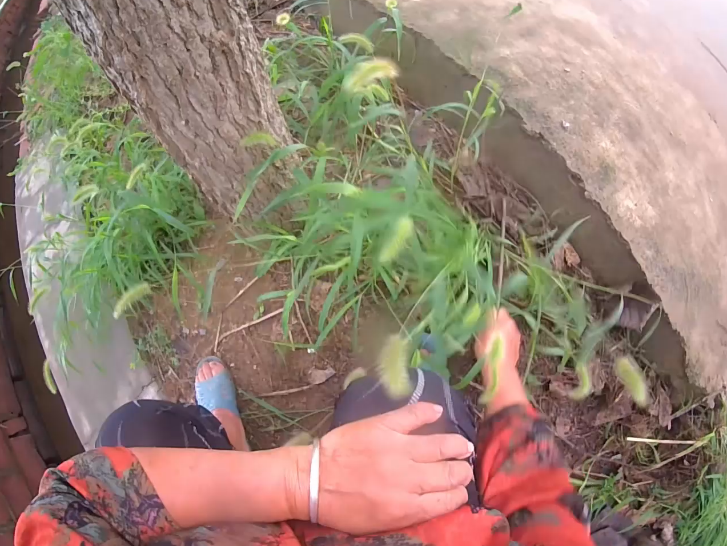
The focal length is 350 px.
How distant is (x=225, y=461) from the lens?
0.210 metres

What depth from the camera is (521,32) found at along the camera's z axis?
0.600 metres

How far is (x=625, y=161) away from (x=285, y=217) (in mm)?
654

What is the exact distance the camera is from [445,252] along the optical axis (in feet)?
1.696

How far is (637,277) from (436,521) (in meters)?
0.553

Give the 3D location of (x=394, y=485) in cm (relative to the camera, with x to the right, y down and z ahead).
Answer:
(1.8, 13.3, 19.1)

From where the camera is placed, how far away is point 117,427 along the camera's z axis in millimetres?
257

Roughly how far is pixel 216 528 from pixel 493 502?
9.47 inches

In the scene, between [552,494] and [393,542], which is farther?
[552,494]

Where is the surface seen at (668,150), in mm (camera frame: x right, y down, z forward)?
(661, -291, 521)

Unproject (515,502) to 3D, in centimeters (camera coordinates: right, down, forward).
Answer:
(13.4, 20.1, 24.2)

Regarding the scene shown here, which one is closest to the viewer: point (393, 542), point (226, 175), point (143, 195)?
point (393, 542)

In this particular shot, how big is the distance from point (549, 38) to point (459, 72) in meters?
0.281

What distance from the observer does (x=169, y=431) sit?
0.939ft

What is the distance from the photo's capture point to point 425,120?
69.7cm

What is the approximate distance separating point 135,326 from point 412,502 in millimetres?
765

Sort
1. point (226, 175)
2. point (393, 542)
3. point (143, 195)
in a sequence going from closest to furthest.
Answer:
point (393, 542), point (226, 175), point (143, 195)

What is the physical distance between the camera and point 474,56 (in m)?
0.569

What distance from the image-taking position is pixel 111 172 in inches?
21.66

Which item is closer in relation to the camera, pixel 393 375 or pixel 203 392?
pixel 393 375

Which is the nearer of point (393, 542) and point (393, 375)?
point (393, 542)

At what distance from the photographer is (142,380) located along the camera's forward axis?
656 millimetres

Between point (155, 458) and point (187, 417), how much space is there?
0.143m
